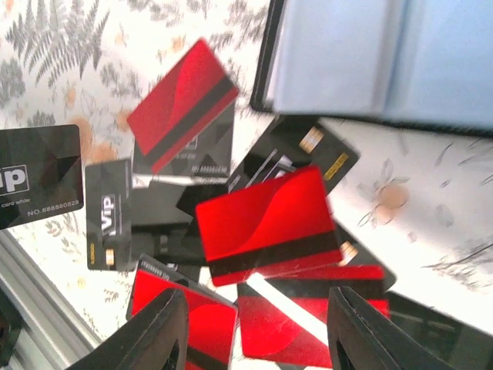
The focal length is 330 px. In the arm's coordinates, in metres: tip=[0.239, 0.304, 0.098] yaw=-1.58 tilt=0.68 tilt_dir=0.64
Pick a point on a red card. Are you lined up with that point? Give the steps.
Red card: at (276, 341)
Where the gripper would land, going straight down: (338, 264)
Gap right in the picture: about -0.037 m
Gap up in the picture: about -0.045 m
Picture right, in the arm's axes = (cos(yaw), sin(yaw)) = (cos(-1.58), sin(-1.58)) = (-0.009, -1.000)
Picture up, in the arm's axes = (-sin(yaw), cos(yaw)) = (1.000, -0.009)
Move = gap right * picture right + gap up * picture up = -0.037 * (-0.009, -1.000) + (-0.045) * (1.000, -0.009) = (-0.045, 0.037) m
New position = tip + move = (0.239, 0.304) + (-0.045, 0.037) = (0.194, 0.341) m
Length of the move = sqrt((-0.045)^2 + 0.037^2) = 0.058 m
Lined up (within 0.02 m)? 0.058 >= 0.02, so no
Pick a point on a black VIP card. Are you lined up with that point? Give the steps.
Black VIP card: at (5, 177)
Where the gripper would land, going straight down: (338, 264)
Gap right in the picture: about -0.141 m
Gap up in the picture: about 0.046 m
Picture right, in the arm's axes = (cos(yaw), sin(yaw)) = (cos(-1.58), sin(-1.58)) = (-0.009, -1.000)
Picture up, in the arm's axes = (-sin(yaw), cos(yaw)) = (1.000, -0.009)
Move = gap right * picture right + gap up * picture up = -0.141 * (-0.009, -1.000) + 0.046 * (1.000, -0.009) = (0.047, 0.141) m
New position = tip + move = (0.239, 0.304) + (0.047, 0.141) = (0.286, 0.445) m
Length of the move = sqrt(0.047^2 + 0.141^2) = 0.149 m
Lined up (within 0.02 m)? 0.149 >= 0.02, so no
